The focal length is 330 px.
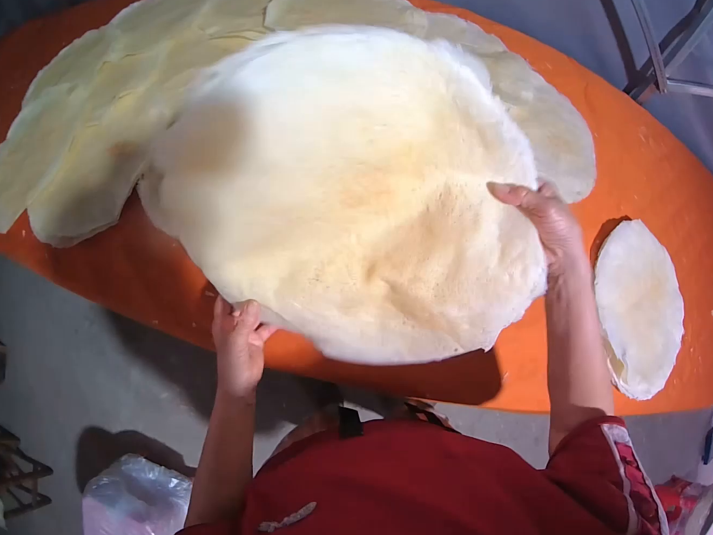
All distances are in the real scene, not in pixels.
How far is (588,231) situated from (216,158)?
0.66 metres

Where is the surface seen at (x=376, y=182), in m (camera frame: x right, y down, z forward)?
(0.018, -0.073, 0.278)

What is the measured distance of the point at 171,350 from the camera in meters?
0.98

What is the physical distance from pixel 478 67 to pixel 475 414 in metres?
1.16

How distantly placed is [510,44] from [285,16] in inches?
22.81

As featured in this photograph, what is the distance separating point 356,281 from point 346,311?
3.5 cm

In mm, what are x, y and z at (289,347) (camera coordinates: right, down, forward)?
(-92, 111, 443)

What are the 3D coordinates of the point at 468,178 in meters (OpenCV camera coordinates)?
(0.106, -0.082, 0.290)

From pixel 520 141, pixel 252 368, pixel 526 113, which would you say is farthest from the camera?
pixel 526 113

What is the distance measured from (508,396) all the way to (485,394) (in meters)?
0.05

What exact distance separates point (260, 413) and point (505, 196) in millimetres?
1177

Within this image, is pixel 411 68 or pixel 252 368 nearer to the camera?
pixel 411 68

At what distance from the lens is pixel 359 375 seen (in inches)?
17.42

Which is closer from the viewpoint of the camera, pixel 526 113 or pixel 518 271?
pixel 518 271

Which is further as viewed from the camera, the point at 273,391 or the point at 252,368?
the point at 273,391

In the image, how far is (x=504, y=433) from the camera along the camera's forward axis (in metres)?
1.12

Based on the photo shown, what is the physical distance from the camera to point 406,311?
32.6 centimetres

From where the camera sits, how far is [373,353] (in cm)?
38.4

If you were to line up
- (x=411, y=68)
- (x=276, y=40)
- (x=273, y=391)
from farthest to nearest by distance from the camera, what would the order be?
(x=273, y=391) > (x=411, y=68) > (x=276, y=40)

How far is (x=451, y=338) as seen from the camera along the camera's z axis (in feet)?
1.09

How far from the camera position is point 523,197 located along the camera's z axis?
10.61 inches

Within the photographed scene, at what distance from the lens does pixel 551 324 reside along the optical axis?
0.994 ft

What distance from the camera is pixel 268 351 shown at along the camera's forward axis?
0.45 m
